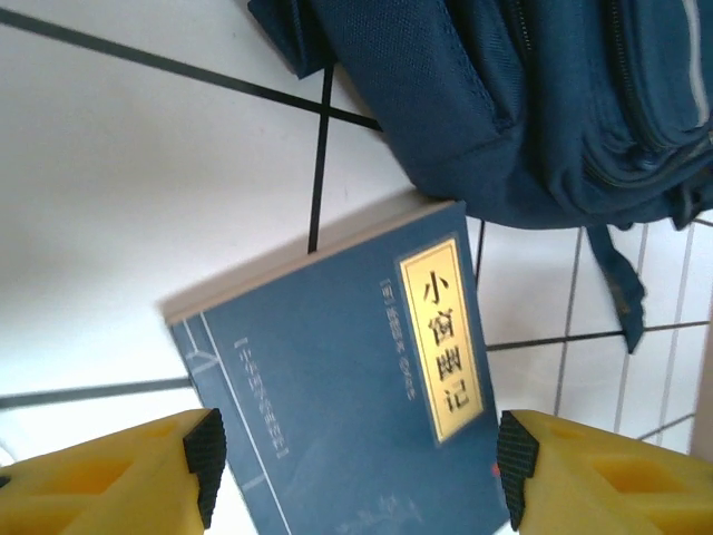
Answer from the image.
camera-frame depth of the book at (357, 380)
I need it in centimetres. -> 17.6 cm.
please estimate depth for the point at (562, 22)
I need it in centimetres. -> Estimated at 13.3 cm.
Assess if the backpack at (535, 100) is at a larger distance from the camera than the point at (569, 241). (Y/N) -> N
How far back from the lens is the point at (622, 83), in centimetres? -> 17.1 cm, roughly.
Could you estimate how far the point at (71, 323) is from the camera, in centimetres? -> Somewhere near 12.5 cm.
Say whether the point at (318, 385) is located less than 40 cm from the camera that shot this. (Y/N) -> Y
